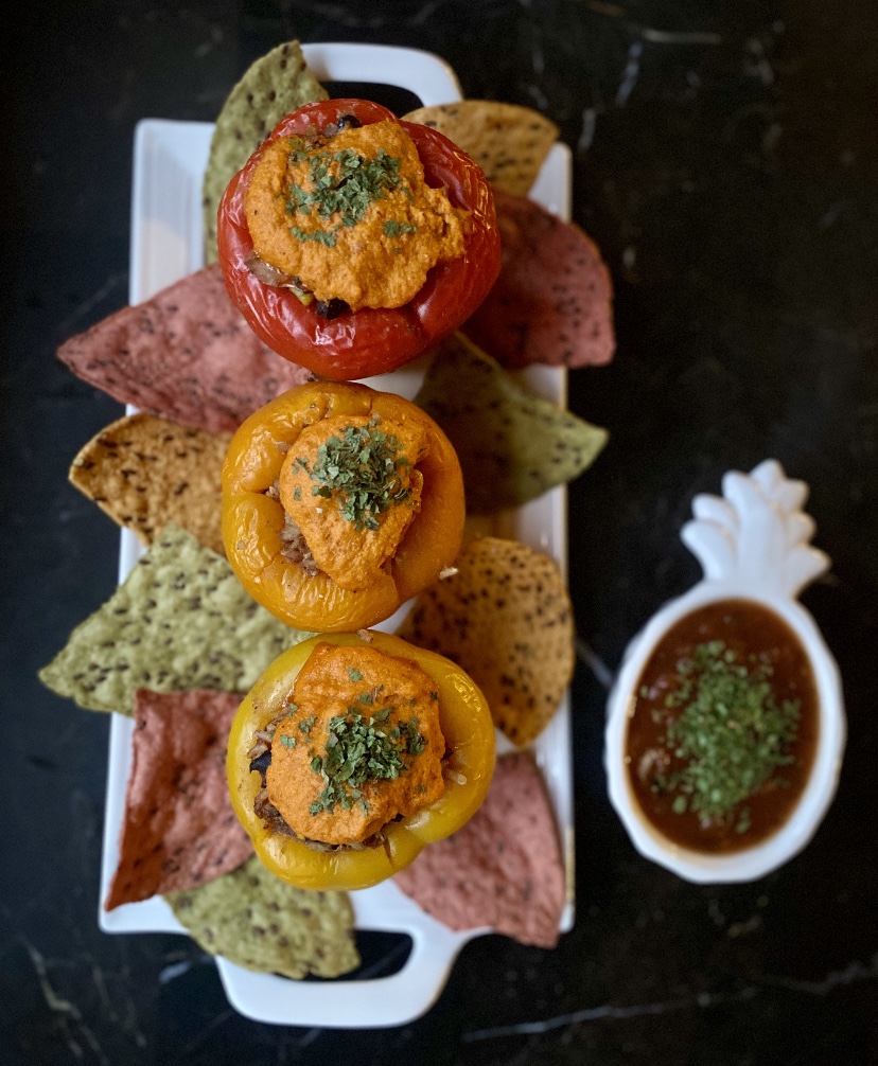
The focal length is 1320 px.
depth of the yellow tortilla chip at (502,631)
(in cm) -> 47.1 cm
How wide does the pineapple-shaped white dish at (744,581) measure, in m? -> 0.079 m
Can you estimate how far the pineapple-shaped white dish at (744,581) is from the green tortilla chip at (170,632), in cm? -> 20.8 cm
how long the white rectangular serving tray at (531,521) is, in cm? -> 35.2 cm
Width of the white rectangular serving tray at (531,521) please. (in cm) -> 16.0 cm
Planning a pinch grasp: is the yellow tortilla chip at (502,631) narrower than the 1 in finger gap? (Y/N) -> N
